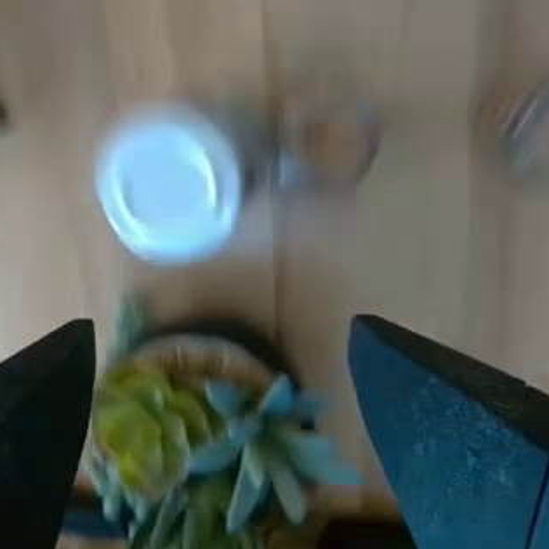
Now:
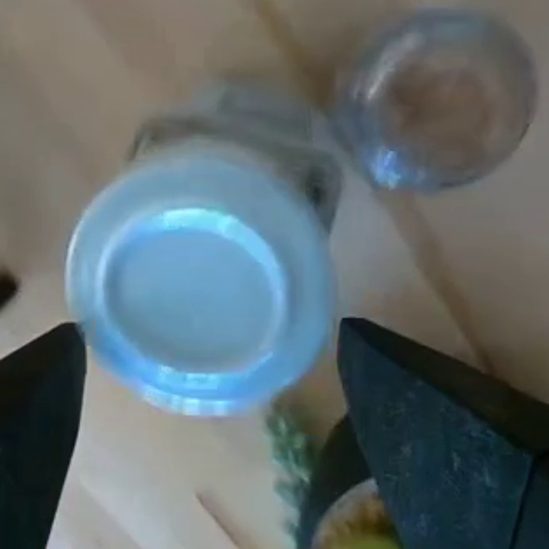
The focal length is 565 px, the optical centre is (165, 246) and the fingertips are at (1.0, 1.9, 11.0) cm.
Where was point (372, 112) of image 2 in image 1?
[291, 132]
